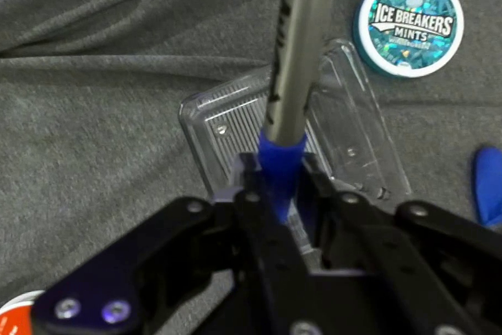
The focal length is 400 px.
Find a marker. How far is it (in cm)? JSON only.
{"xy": [304, 42], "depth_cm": 12.7}
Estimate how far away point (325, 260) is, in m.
0.133
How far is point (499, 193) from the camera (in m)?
0.322
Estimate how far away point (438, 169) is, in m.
0.321
